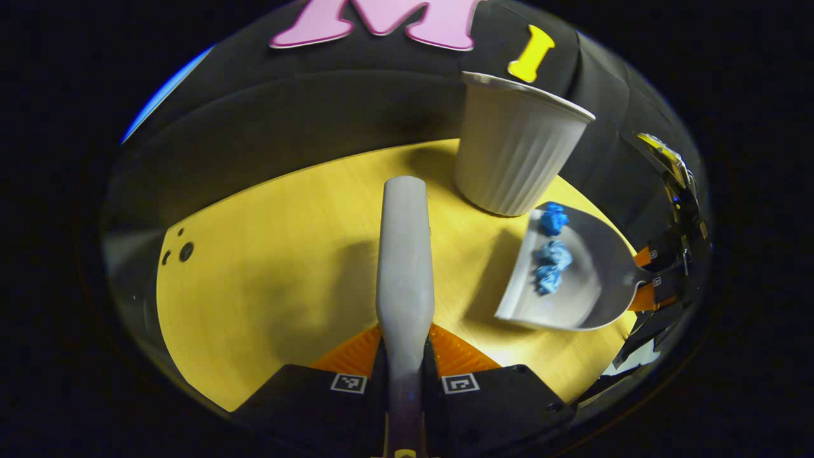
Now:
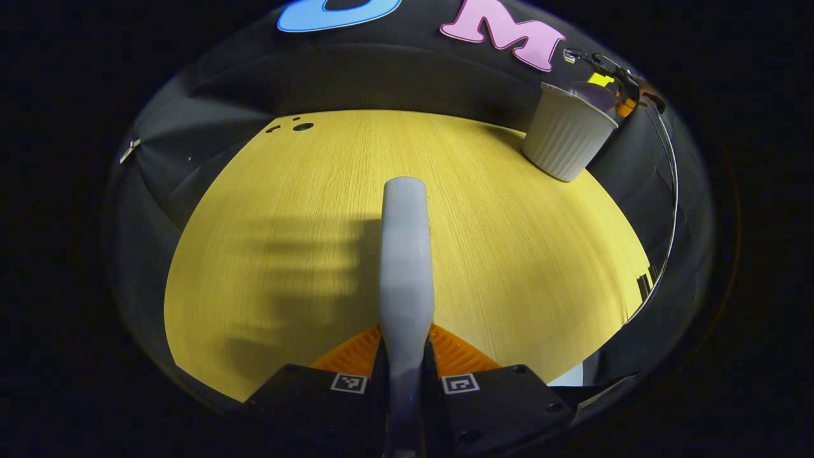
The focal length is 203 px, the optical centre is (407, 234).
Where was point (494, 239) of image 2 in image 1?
hidden
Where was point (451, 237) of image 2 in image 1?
hidden
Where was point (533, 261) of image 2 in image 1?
hidden
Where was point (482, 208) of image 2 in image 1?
hidden
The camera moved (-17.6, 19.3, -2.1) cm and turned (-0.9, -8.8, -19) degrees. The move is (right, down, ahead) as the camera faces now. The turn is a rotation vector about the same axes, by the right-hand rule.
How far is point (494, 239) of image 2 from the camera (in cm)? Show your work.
Match in image 1: hidden, so can't triangulate
Depth ≈ 26.0 cm
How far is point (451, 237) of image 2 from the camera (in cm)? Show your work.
Match in image 1: hidden, so can't triangulate
Depth ≈ 25.2 cm
